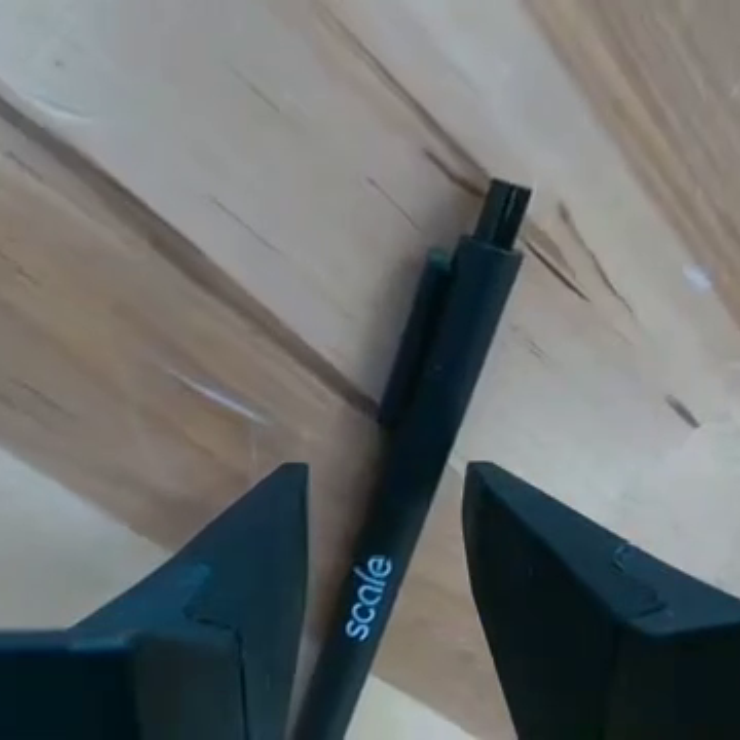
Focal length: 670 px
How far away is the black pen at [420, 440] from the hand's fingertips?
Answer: 9 millimetres
